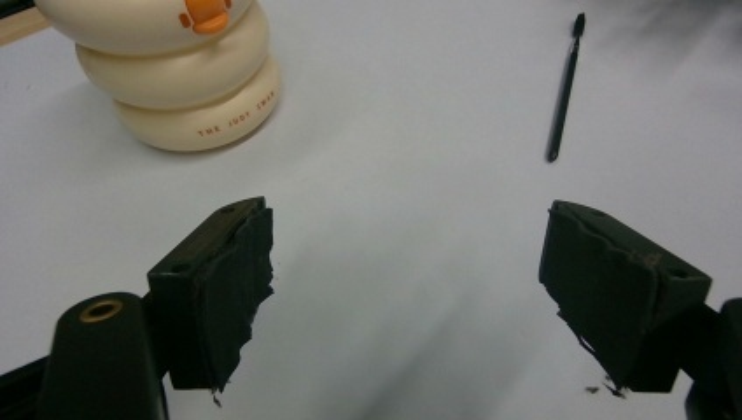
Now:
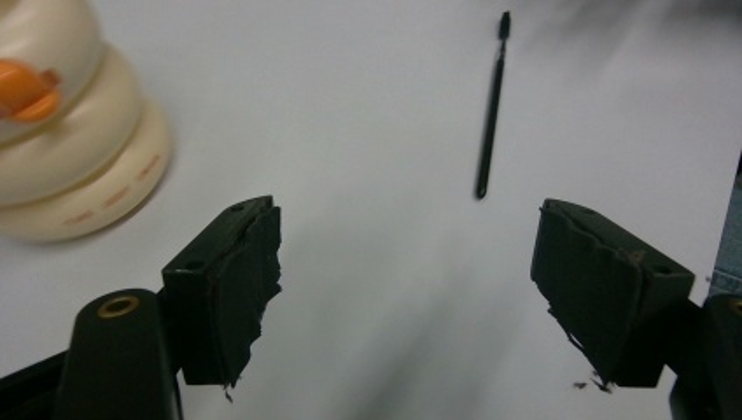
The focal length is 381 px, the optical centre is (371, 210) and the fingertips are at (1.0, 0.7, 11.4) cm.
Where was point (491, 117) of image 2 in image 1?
[564, 98]
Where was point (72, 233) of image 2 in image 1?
[194, 147]
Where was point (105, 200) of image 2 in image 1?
[232, 119]
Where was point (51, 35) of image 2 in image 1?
out of view
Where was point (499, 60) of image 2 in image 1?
[573, 53]
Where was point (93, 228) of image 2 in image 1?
[218, 144]
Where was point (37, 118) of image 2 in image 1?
[210, 31]
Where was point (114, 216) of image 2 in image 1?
[236, 135]
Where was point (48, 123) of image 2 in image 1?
[212, 40]
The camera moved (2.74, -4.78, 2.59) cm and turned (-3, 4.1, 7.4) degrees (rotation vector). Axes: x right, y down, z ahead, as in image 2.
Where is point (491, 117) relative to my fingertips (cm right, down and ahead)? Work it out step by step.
Same point in image 1: (564, 98)
Lens distortion: small
Without the rotation = (564, 98) rotated by (3, -4.1, -7.4) degrees = (517, 58)
Parallax in y = 58 - 117 = -59 px
Pixels from centre = 58 - 210 = -152 px
Depth = (focal length * move down - pixels from centre * move ahead) / parallax = (381 * (-4.78) - (-152) * 2.59) / (-59) = (-1821.18 - (-393.68)) / (-59) = -1427.5 / (-59) = 24.2 cm
Right of the camera = (x - centre x) * depth / focal length = (491 - 371) * 24.2 / 381 = 7.6 cm
Down from the camera = (y - centre y) * depth / focal length = (117 - 210) * 24.2 / 381 = -5.9 cm
From the fingertips = (right, down, depth) - fingertips = (7.6, -5.9, 24.2) - (1.0, 0.7, 11.4) = (6.6, -6.6, 12.8) cm
Between the fingers? no
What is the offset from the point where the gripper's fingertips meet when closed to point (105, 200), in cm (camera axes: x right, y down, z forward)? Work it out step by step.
Same point in image 1: (232, 119)
Lens distortion: small
Without the rotation = (232, 119) rotated by (3, -4.1, -7.4) degrees = (186, 116)
Parallax in y = 116 - 200 = -84 px
Pixels from centre = 116 - 210 = -94 px
Depth = (focal length * move down - pixels from centre * move ahead) / parallax = (381 * (-4.78) - (-94) * 2.59) / (-84) = (-1821.18 - (-243.46)) / (-84) = -1577.72 / (-84) = 18.8 cm
Right of the camera = (x - centre x) * depth / focal length = (105 - 371) * 18.8 / 381 = -13.1 cm
Down from the camera = (y - centre y) * depth / focal length = (200 - 210) * 18.8 / 381 = -0.5 cm
From the fingertips = (right, down, depth) - fingertips = (-13.1, -0.5, 18.8) - (1.0, 0.7, 11.4) = (-14.1, -1.2, 7.4) cm
Between the fingers? no
